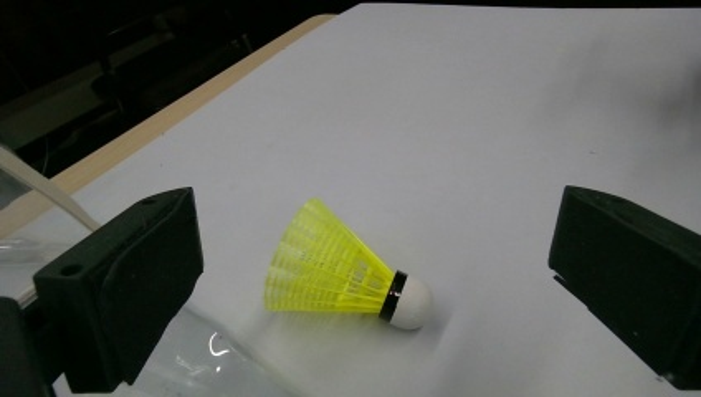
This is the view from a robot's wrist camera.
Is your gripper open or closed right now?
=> My gripper is open.
Determine whether the shuttlecock at <344, 272> is positioned farther from the camera than the spot at pixel <243, 237>.
=> No.
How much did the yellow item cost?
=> I can't tell its price.
Depth check: which is nearer the camera, the spot at pixel <400, 366> or the spot at pixel <111, 71>? Reply in plain English.
=> Looks like the spot at pixel <400, 366>.
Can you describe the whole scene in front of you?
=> A yellow shuttlecock with a white tip and a black band lies on its side on a white surface with a light wood-coloured edge. Some clear plastic is at the lower left, and two dark gripper jaws show at the left and right. The background beyond the surface is dark.
